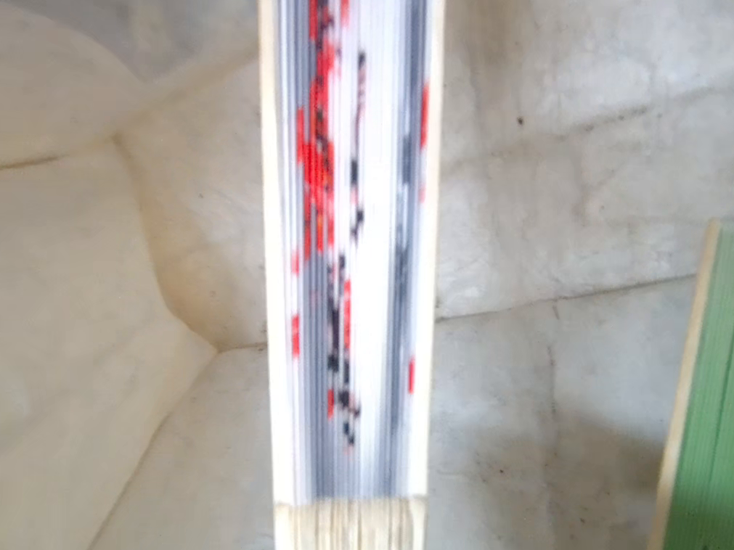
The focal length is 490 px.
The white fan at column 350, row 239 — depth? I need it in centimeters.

approximately 6.7 centimeters

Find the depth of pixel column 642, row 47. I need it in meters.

approximately 0.145 meters

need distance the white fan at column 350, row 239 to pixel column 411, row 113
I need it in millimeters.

approximately 17 millimeters

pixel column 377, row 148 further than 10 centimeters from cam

nope

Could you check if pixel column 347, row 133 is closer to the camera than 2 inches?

nope

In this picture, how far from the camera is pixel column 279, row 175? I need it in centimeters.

approximately 6.7 centimeters

